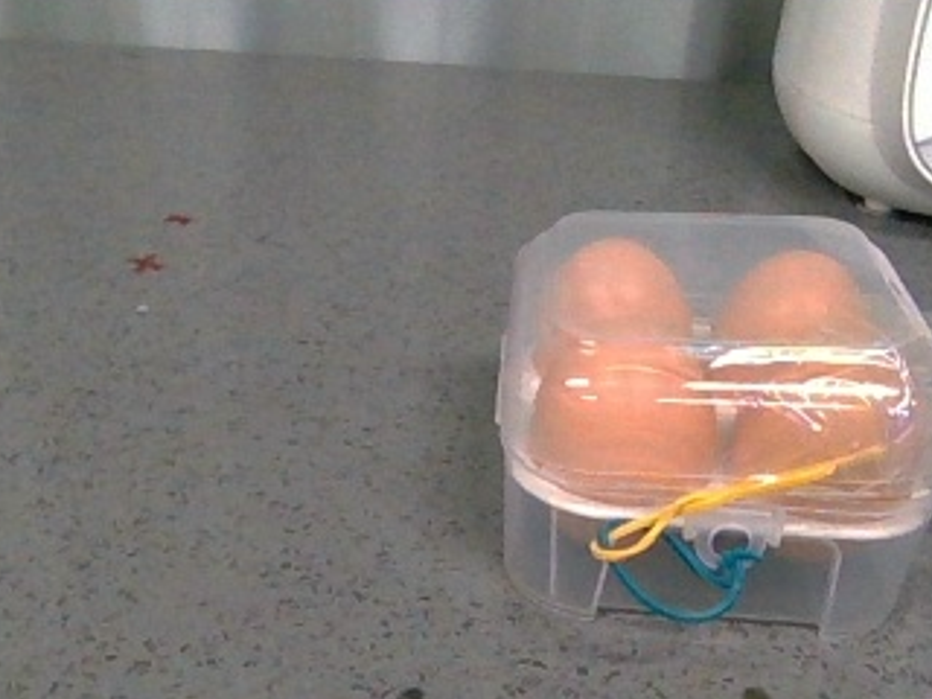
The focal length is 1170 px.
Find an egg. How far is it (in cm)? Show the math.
Position in the image: (624, 423)
Opposite edges: (531, 425), (715, 425)
Size in pixels = 715 − 531 = 184 px
Physical size ≈ 3.9 cm
Distance from the camera = focal length × physical size / size in pixels = 1170 × 3.9 / 184 = 24.8 cm
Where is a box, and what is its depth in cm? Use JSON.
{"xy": [729, 388], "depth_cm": 24.5}
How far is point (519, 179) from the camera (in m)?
0.539
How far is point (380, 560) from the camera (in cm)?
28.4
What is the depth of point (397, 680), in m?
0.248
